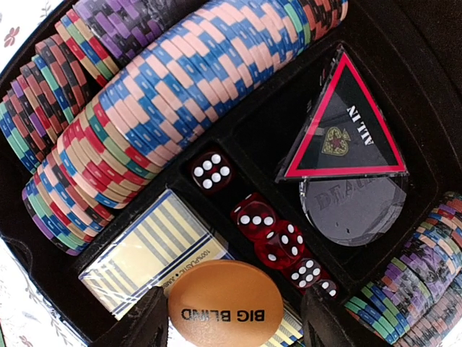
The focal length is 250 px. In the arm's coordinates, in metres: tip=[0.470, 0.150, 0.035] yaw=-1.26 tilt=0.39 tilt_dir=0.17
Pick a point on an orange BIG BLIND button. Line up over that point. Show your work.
Orange BIG BLIND button: pixel (223, 311)
Going straight down, the gripper lands at: (235, 298)
Offset right in the picture ≈ -0.005 m
Offset up in the picture ≈ -0.004 m
Picture right, in the arm's axes = (cos(yaw), sin(yaw)) = (cos(-1.26), sin(-1.26)) = (0.306, -0.952)
Picture up, in the arm's axes = (-sin(yaw), cos(yaw)) = (0.952, 0.306)
Move = offset right * picture right + offset up * picture up = -0.005 * (0.306, -0.952) + (-0.004) * (0.952, 0.306) = (-0.005, 0.004) m
New position = tip + move = (0.470, 0.150) + (-0.005, 0.004) = (0.465, 0.154) m
Length of the move = sqrt((-0.005)^2 + 0.004^2) = 0.006 m
Lined up to begin with (within 0.02 m)? 0.006 < 0.02, so yes
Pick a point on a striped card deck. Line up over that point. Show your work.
Striped card deck: pixel (144, 257)
Going straight down, the gripper lands at: (235, 298)
Offset right in the picture ≈ -0.036 m
Offset up in the picture ≈ 0.018 m
Picture right, in the arm's axes = (cos(yaw), sin(yaw)) = (cos(-1.26), sin(-1.26)) = (0.306, -0.952)
Picture up, in the arm's axes = (-sin(yaw), cos(yaw)) = (0.952, 0.306)
Move = offset right * picture right + offset up * picture up = -0.036 * (0.306, -0.952) + 0.018 * (0.952, 0.306) = (0.006, 0.040) m
New position = tip + move = (0.470, 0.150) + (0.006, 0.040) = (0.476, 0.190) m
Length of the move = sqrt(0.006^2 + 0.040^2) = 0.040 m
Lined up to begin with (within 0.02 m)? 0.040 >= 0.02, so no
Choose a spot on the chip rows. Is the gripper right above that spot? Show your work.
Chip rows: pixel (180, 87)
Going straight down, the gripper lands at: (235, 298)
Offset right in the picture ≈ -0.016 m
Offset up in the picture ≈ 0.080 m
Picture right, in the arm's axes = (cos(yaw), sin(yaw)) = (cos(-1.26), sin(-1.26)) = (0.306, -0.952)
Picture up, in the arm's axes = (-sin(yaw), cos(yaw)) = (0.952, 0.306)
Move = offset right * picture right + offset up * picture up = -0.016 * (0.306, -0.952) + 0.080 * (0.952, 0.306) = (0.071, 0.040) m
New position = tip + move = (0.470, 0.150) + (0.071, 0.040) = (0.541, 0.190) m
Length of the move = sqrt(0.071^2 + 0.040^2) = 0.081 m
Lined up (within 0.02 m)? 0.081 >= 0.02, so no
